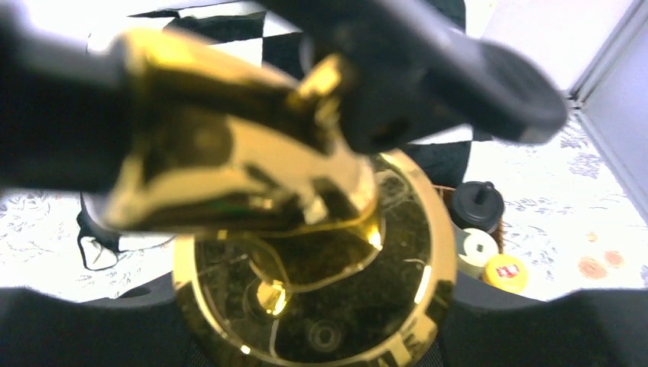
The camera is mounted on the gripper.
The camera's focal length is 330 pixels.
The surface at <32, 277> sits 48.5 cm from the camera.
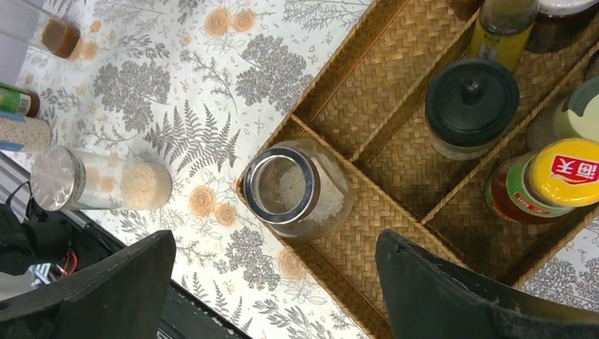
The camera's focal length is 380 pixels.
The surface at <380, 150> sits 40.7 cm from the camera.
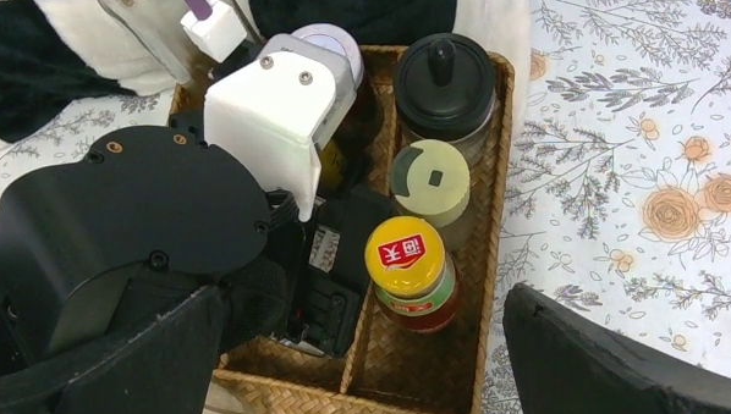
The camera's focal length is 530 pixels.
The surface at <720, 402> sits 6.4 cm from the camera.
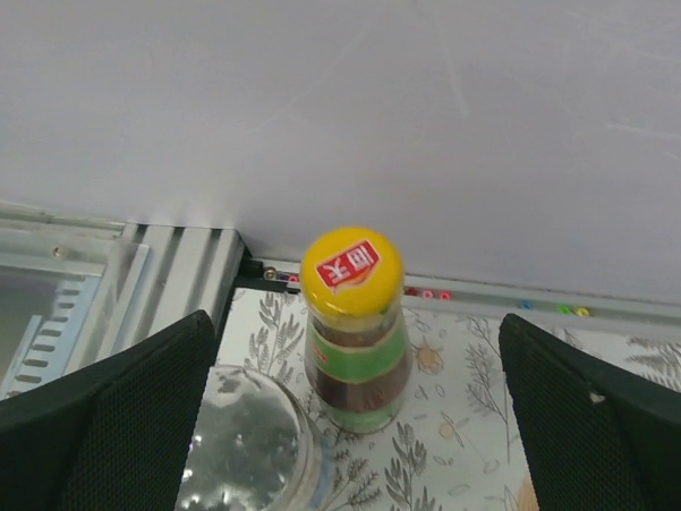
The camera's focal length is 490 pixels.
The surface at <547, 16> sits 18.2 cm from the camera.
